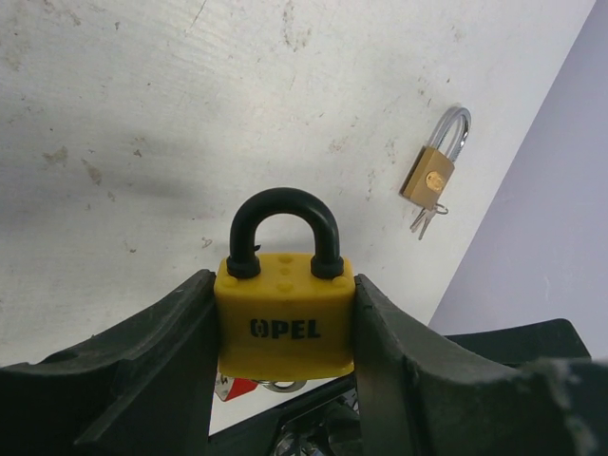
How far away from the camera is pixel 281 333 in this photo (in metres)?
0.12

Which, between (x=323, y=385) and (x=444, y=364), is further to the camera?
(x=323, y=385)

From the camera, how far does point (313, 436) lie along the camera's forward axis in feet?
1.56

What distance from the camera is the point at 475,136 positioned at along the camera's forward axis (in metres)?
0.46

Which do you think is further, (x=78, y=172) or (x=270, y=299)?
(x=78, y=172)

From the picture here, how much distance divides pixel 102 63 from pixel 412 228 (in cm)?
35.3

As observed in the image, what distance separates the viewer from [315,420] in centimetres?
47.1

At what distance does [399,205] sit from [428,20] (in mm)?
163

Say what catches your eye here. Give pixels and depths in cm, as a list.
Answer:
- yellow OPEL padlock [283, 328]: 12.3 cm

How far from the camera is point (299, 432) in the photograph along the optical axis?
18.02 inches

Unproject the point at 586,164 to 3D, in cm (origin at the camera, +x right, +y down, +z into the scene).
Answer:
(41.6, -9.3, 60.5)

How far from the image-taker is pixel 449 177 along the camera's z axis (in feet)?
1.38

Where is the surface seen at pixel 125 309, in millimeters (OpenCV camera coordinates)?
(-94, 43, 215)

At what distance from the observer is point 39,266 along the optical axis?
0.17 metres

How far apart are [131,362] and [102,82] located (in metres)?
0.13

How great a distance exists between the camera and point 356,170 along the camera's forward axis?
0.32 m

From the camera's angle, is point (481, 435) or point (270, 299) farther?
point (270, 299)

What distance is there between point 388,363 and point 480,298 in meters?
0.68
